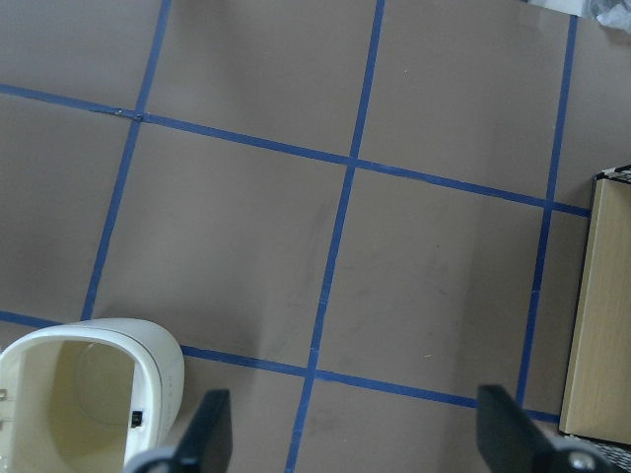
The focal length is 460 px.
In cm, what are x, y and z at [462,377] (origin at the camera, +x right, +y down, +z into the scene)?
(15.7, 16.0, 50.4)

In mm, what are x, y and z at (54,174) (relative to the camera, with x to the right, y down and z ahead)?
(-284, -63, 485)

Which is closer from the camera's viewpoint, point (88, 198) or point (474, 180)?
point (88, 198)

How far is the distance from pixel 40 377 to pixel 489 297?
45.5 cm

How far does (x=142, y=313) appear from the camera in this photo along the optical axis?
0.482m

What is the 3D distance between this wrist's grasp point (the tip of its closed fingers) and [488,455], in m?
0.046

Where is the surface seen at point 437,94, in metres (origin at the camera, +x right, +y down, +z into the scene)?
(0.134, -0.162, 0.528)

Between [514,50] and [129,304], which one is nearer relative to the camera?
[129,304]

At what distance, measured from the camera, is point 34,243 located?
47.8cm

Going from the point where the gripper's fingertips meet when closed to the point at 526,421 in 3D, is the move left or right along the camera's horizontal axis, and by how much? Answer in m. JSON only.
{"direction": "right", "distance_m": 0.045}

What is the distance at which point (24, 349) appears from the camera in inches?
13.49

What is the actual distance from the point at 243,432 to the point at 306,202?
0.254 m

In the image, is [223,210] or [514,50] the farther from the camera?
[514,50]

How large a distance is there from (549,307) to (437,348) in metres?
0.139

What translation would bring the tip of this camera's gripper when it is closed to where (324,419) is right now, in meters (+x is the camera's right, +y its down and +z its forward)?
(-0.007, 0.140, 0.330)

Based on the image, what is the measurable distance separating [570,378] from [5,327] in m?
0.608

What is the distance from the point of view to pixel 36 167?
0.484 meters

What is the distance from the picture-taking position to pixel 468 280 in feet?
1.684

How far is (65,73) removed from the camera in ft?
1.623

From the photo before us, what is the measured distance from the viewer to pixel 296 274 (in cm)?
49.9

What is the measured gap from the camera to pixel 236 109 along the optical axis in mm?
507

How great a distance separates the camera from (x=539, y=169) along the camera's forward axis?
1.739 feet

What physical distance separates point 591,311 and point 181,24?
1.829ft

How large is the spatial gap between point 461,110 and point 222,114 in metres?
0.274

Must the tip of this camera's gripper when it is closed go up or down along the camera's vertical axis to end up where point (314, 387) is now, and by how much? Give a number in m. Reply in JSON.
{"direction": "down", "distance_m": 0.106}
